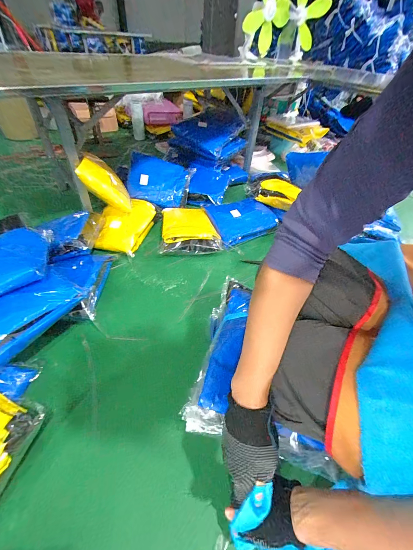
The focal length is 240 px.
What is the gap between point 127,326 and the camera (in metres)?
0.641

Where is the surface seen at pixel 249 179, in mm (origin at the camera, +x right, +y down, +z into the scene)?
(228, -513, 1275)

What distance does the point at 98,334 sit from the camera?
0.614m

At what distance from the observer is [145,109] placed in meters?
1.569

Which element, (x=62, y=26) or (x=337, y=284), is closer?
(x=337, y=284)

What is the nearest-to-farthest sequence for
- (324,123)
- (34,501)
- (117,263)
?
(34,501) < (117,263) < (324,123)

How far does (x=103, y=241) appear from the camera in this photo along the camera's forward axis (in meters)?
0.804

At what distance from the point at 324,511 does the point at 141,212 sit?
0.889m

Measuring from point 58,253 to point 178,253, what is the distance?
0.358 metres

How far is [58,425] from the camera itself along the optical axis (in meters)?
0.479

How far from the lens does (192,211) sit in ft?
3.108

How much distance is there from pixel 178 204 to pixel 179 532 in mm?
945

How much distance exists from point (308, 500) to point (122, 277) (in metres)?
0.669

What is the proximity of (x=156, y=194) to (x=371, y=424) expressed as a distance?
0.932m

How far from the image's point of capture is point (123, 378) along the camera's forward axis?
21.69 inches

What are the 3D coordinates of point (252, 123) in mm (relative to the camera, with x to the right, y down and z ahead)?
(238, -779, 1225)

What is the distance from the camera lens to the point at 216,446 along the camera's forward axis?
465 millimetres

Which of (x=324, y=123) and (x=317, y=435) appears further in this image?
(x=324, y=123)

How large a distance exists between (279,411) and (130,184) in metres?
0.919

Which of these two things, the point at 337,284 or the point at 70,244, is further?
the point at 70,244

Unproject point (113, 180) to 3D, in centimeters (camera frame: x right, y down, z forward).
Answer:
(-31.8, -32.3, 81.6)

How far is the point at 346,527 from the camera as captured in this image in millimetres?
270

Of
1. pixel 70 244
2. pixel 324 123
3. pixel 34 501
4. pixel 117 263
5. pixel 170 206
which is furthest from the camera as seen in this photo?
pixel 324 123
